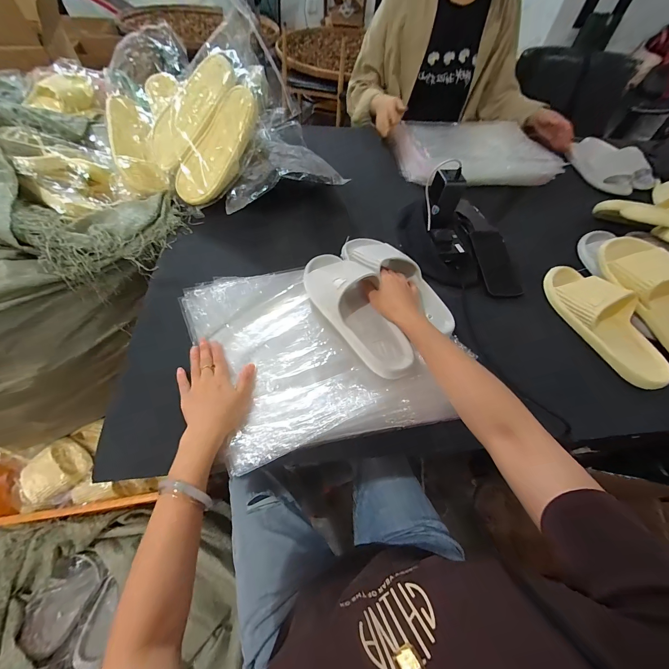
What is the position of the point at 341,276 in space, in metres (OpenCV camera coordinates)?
(0.011, -0.096, 0.489)

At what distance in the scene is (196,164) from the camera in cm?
64.0

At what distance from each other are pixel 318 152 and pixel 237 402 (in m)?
0.718

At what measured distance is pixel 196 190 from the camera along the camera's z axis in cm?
65.4

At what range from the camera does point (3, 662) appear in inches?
22.38

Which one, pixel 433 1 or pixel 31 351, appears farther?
pixel 433 1

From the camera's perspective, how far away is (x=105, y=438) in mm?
409

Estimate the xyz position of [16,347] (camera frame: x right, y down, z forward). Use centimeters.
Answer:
(-51.8, 2.1, 47.7)

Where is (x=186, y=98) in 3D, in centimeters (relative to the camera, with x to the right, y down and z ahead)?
(-31.2, -49.6, 61.6)

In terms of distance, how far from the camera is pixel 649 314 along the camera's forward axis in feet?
1.799

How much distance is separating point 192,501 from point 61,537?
0.662 meters

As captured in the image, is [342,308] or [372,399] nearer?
[372,399]

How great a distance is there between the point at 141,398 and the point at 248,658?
0.442 metres

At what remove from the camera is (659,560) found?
0.226m

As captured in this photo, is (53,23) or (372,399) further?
(53,23)

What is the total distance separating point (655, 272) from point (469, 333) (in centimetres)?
39.1

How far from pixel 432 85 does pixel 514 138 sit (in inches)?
14.10

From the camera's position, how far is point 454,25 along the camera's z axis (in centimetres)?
91.0

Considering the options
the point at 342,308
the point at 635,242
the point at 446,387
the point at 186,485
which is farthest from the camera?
the point at 635,242

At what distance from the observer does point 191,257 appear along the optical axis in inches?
25.28

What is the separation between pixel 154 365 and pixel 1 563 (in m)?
0.641

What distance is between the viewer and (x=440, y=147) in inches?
35.05

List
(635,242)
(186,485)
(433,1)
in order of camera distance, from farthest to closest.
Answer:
(433,1), (635,242), (186,485)
